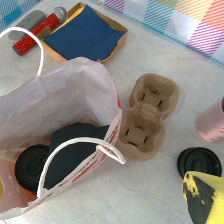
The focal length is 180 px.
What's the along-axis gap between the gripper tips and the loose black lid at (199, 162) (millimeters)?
266 millimeters

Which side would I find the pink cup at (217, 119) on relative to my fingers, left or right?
Right

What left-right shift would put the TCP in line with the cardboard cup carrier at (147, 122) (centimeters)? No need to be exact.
Right 13 centimeters

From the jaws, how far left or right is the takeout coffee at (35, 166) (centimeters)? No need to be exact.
Left 10 centimeters

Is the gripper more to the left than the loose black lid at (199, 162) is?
Yes

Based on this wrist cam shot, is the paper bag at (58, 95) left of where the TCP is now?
Yes

